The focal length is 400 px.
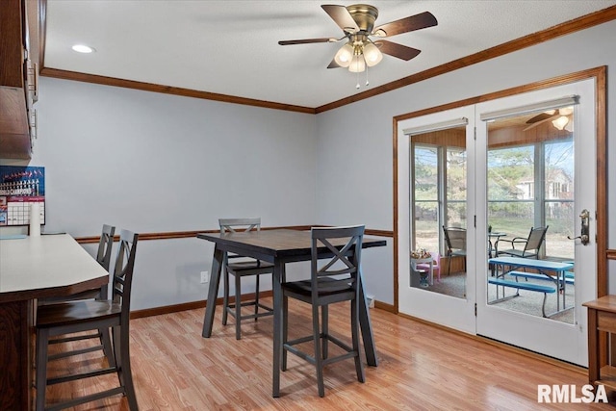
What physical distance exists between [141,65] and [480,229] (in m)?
3.16

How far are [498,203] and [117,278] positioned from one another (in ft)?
9.05

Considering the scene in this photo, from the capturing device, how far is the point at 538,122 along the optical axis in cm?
286

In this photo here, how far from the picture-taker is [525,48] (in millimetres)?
2906

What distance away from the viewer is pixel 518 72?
2.95 meters

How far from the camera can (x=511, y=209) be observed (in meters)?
3.05

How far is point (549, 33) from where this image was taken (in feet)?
8.97

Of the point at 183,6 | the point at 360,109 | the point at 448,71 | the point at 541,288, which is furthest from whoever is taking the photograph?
the point at 360,109

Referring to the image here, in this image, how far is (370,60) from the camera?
8.17ft

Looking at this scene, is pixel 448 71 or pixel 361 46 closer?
pixel 361 46

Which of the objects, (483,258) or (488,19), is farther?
(483,258)

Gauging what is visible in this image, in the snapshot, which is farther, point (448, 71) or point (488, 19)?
point (448, 71)

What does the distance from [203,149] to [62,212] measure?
1.46 meters

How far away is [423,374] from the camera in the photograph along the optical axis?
2.60m

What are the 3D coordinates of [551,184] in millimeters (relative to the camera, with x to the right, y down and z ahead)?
(1729, -150, 2811)

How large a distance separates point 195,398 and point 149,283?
193 cm

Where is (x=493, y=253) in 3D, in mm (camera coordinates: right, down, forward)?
(1488, 387, 3186)

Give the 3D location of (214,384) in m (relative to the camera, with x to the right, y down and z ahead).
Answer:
(-0.59, 1.12, 2.48)

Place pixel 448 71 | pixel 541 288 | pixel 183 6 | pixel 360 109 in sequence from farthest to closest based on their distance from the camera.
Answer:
pixel 360 109, pixel 448 71, pixel 541 288, pixel 183 6

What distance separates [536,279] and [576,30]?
5.71 feet

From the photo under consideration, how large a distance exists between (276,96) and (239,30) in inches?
70.1

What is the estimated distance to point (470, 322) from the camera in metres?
3.30

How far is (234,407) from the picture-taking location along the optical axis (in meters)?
2.21
